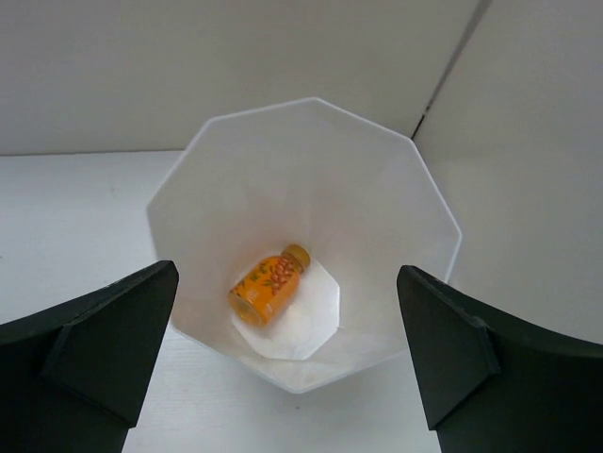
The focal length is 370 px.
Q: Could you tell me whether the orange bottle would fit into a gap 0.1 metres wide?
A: yep
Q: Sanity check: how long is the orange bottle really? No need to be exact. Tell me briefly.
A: Approximately 0.13 metres.
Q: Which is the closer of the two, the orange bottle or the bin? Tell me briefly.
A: The bin is closer.
